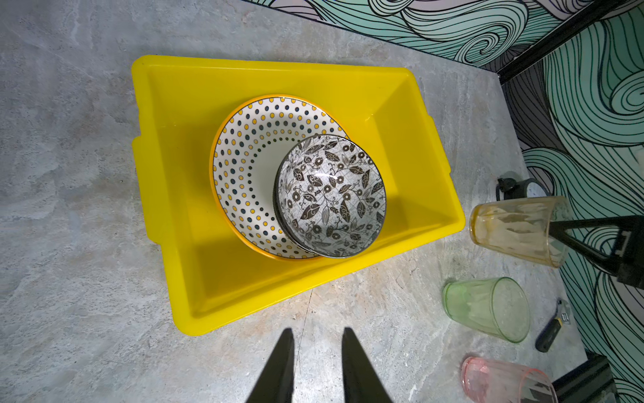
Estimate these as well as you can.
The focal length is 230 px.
1. State whether the yellow plastic bin located at (x=222, y=263) appears left or right of the gripper.
left
2. how much further does the gripper need to advance to be level with the yellow plastic bin located at (x=222, y=263)
In cm, please. Leave out the unit.
16.1
3. lateral offset of the dotted plate located at (x=273, y=122) from the gripper fingers? In cm, please.
5.6 to the left
4. Does the TCP fall short of the dotted plate located at (x=273, y=122) after 40 cm along its heading? Reply YES or NO.
NO
5. Where's the black-white leafy bowl located at (x=329, y=196) relative to the claw, left or right?
right
6. In the direction the gripper is pointing, how far off is the black-white leafy bowl located at (x=329, y=196)? In cm, please. Leave out the unit.
18.7
